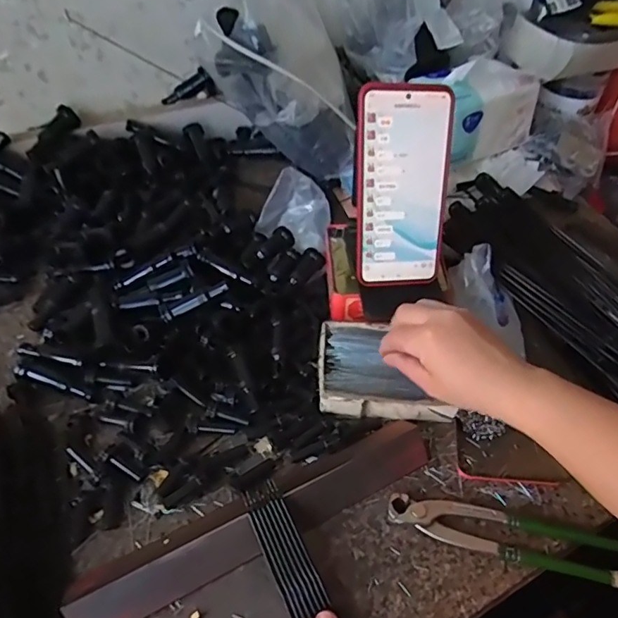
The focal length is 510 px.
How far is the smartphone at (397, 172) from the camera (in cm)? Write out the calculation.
Edges: (406, 82), (397, 284)
True size across the line of sight ≈ 17.4 cm
Apparent size = sqrt((406 - 397)^2 + (284 - 82)^2) = 202 px
Depth = focal length * true size / apparent size = 510 * 17.4 / 202 = 43.9 cm
